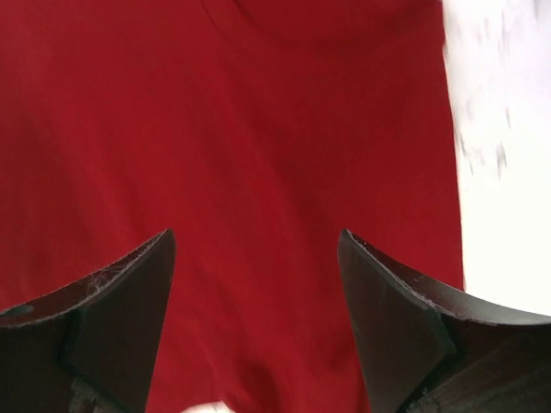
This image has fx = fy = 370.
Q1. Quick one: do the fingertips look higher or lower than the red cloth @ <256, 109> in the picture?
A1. lower

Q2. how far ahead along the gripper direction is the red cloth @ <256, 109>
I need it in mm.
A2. approx. 111 mm

